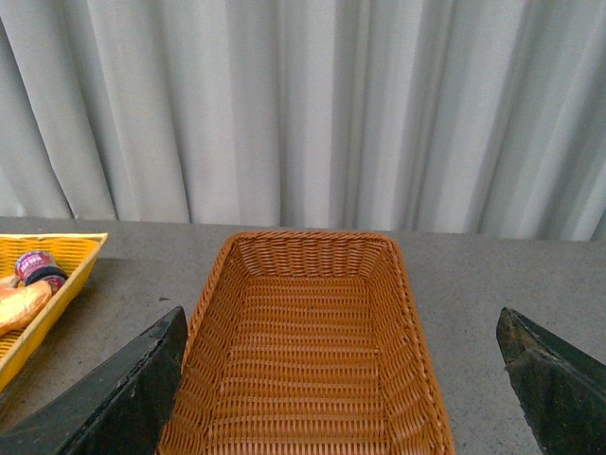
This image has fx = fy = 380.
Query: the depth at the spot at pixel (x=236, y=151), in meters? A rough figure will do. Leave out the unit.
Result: 0.62
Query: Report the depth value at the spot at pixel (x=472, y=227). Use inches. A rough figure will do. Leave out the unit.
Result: 28
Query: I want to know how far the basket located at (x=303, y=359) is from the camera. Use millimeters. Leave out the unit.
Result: 423
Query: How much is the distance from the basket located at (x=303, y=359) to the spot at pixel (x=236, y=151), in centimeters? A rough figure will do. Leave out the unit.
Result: 36
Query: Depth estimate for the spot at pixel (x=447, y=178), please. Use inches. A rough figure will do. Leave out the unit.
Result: 26
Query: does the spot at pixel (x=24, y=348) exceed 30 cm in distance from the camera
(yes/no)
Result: Yes.
